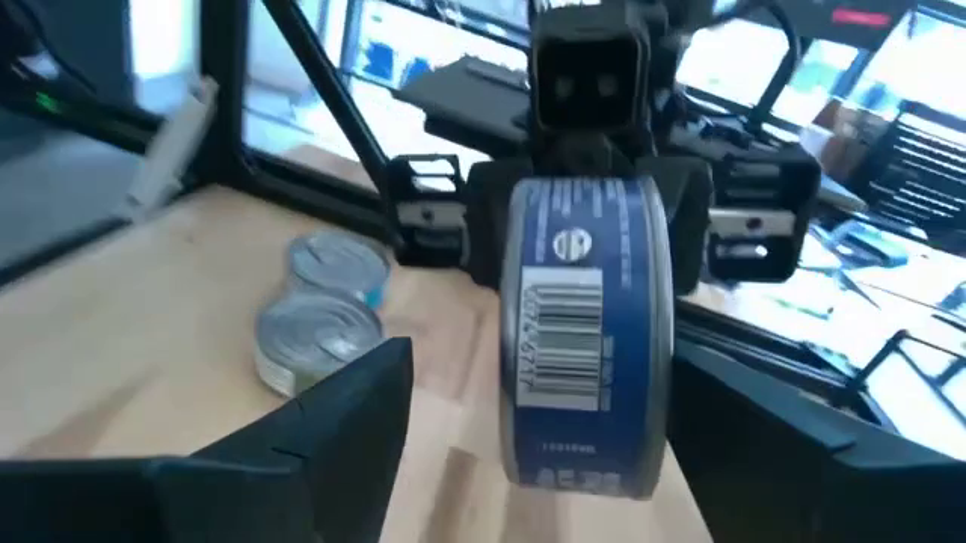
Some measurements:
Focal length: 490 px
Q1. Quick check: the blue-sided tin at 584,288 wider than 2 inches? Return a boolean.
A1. False

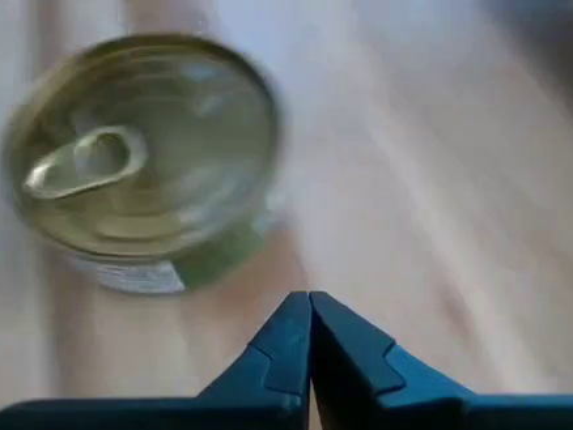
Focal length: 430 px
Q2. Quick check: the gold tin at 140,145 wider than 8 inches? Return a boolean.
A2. False

